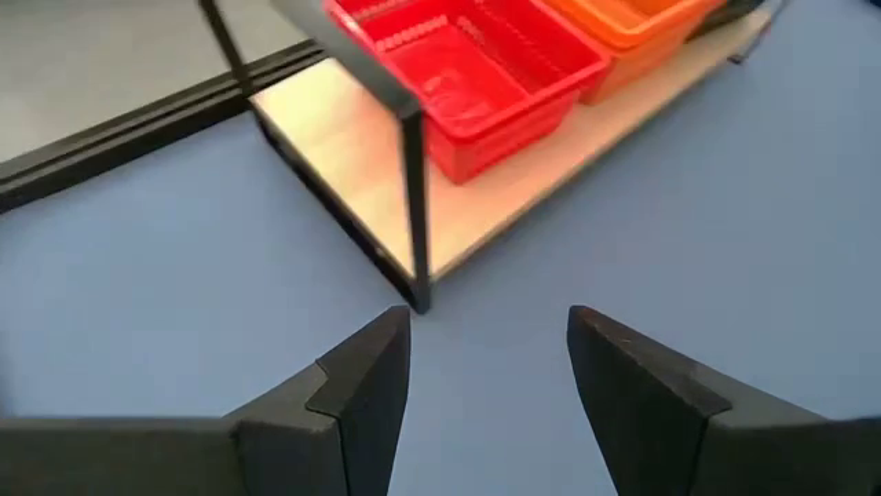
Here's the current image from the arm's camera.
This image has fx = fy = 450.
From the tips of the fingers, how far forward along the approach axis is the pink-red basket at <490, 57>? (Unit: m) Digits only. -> 0.263
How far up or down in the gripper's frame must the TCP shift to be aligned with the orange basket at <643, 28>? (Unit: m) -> 0.091 up
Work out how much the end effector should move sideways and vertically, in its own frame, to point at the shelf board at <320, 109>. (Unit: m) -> 0.101 to the left, 0.043 up
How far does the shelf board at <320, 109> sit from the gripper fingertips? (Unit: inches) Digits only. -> 10.4
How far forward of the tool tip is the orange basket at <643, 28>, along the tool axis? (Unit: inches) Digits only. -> 7.6
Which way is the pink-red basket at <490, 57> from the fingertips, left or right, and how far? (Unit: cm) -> 2.3 to the right
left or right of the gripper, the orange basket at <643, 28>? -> right
